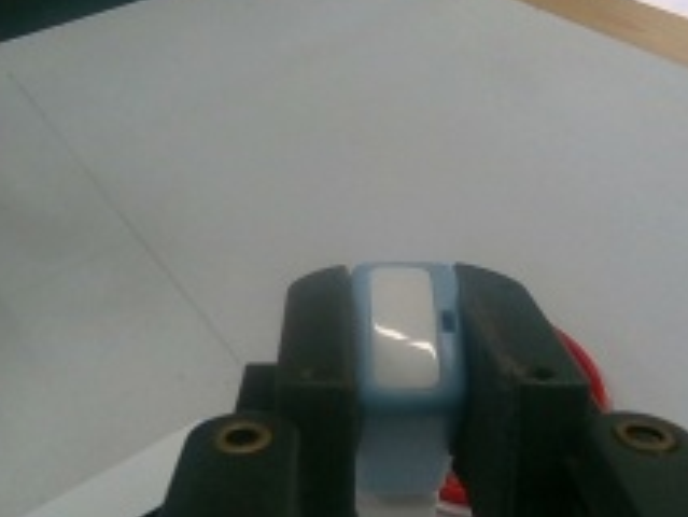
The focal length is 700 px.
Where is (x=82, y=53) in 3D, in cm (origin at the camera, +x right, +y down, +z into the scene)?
(-16.4, -12.8, 44.1)

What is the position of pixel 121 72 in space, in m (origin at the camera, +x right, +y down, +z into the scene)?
(-0.133, -0.110, 0.420)

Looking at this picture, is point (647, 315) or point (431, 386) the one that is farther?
point (647, 315)

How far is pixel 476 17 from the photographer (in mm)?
450

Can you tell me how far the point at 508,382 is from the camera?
7.4 centimetres

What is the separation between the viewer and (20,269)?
0.292 metres

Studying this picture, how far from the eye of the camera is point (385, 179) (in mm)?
326

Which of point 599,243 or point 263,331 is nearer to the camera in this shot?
point 263,331

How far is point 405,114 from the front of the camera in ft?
1.205

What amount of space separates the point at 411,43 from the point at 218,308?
23.4 cm

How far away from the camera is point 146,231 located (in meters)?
0.307

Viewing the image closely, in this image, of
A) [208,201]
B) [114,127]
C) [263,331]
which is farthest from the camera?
[114,127]

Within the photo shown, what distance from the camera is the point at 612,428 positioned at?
7.2 cm

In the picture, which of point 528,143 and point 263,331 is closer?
point 263,331

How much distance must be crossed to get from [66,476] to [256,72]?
0.263 metres

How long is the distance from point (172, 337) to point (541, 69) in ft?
0.848

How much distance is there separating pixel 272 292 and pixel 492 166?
12.4 centimetres

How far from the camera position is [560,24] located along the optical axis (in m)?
0.437

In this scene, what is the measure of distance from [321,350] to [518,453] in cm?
2.4

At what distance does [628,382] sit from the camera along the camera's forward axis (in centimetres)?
23.2

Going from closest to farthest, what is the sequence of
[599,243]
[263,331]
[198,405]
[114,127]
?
[198,405] → [263,331] → [599,243] → [114,127]

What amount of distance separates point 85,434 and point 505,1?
380 millimetres

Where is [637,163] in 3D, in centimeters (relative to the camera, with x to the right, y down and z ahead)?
(13.5, -4.4, 32.5)
